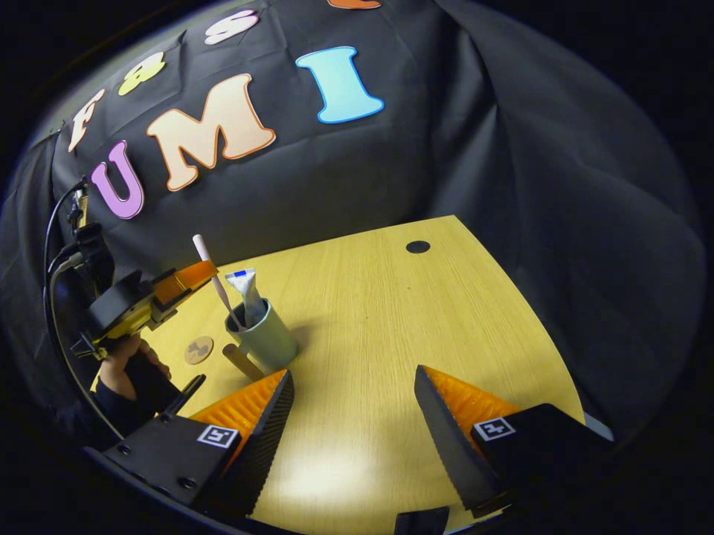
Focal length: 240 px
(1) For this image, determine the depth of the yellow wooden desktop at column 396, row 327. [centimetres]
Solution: 34.2
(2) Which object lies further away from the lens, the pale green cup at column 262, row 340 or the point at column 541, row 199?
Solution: point at column 541, row 199
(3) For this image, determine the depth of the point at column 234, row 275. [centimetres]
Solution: 29.4
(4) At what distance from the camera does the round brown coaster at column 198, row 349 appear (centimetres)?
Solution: 38.3
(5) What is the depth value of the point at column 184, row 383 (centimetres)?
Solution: 30.6
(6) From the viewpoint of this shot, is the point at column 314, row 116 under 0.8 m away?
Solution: yes
